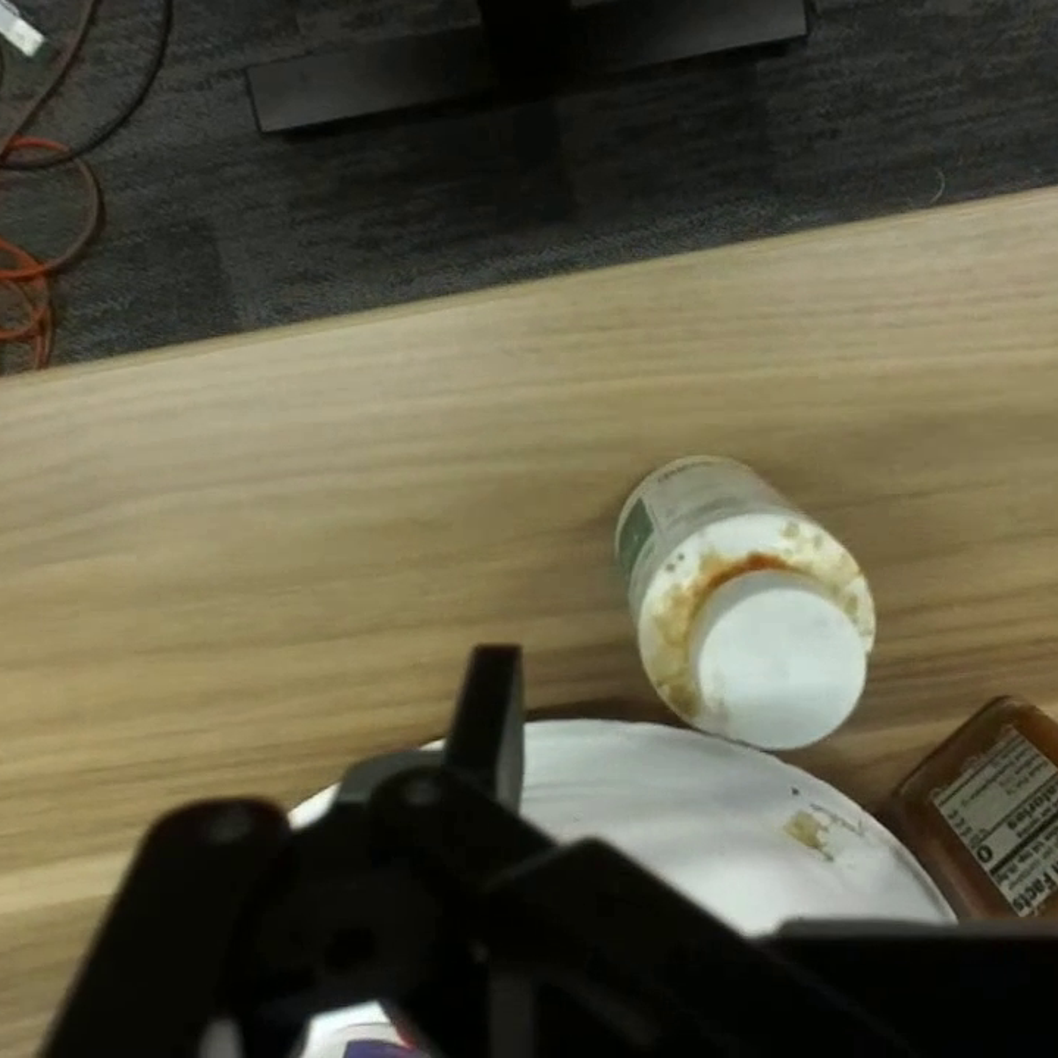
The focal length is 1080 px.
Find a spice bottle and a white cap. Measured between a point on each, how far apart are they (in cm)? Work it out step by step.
Spice bottle: at (747, 585), depth: about 17.1 cm
White cap: at (779, 656), depth: about 16.7 cm
Gap in the image plane: about 1.2 cm
Depth gap = 17.1 - 16.7 = 0.4 cm
Straight-line distance = sqrt(gap in the image plane^2 + depth gap^2) = sqrt(1.2^2 + 0.4^2) = 1.3 cm
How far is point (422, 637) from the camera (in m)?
0.263
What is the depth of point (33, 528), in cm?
25.4
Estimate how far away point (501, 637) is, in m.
0.264
